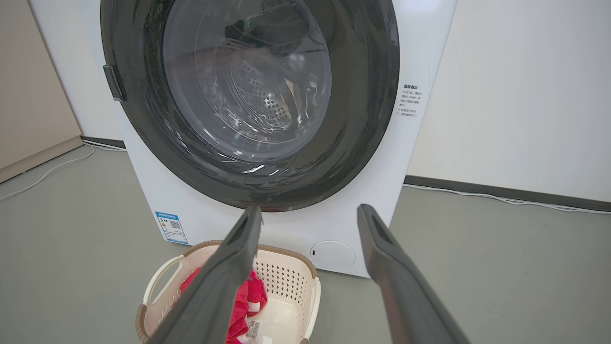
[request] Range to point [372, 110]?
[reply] 340mm.
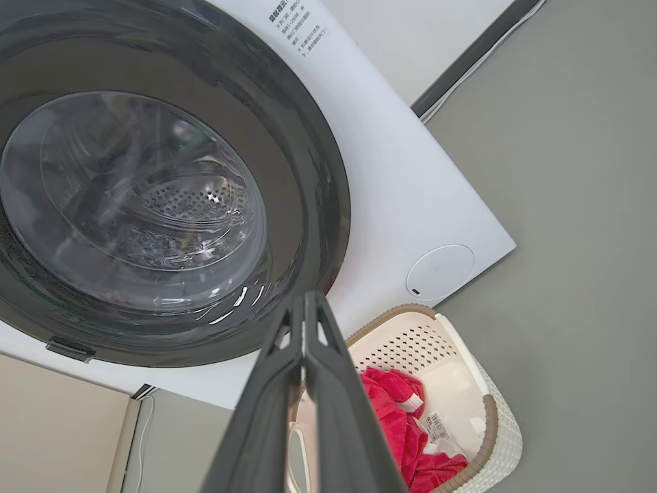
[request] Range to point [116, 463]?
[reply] 1147mm.
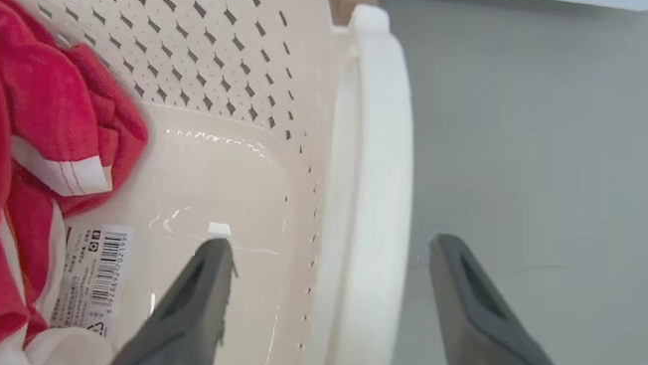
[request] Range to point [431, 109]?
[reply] 246mm.
